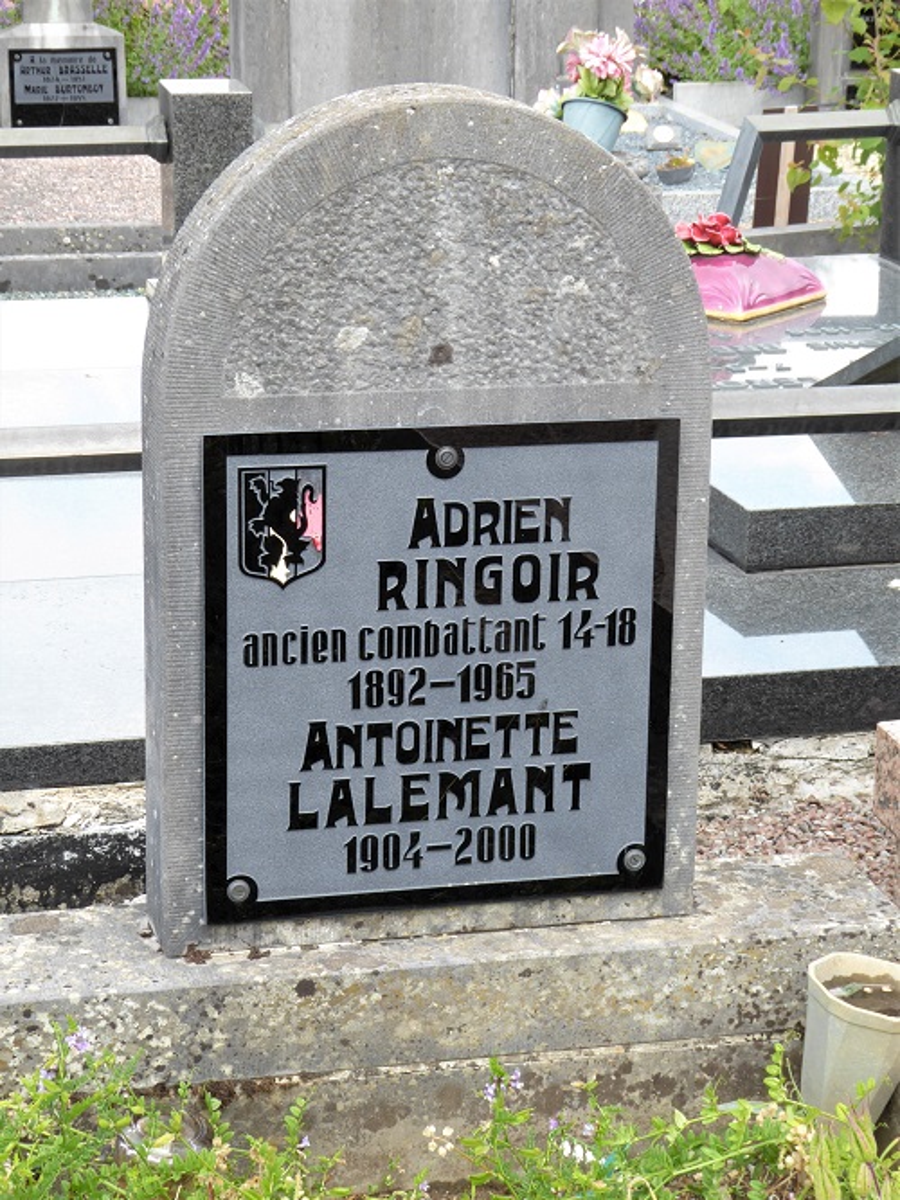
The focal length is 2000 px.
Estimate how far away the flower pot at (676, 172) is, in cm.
1190.6
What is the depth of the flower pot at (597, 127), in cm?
968.8
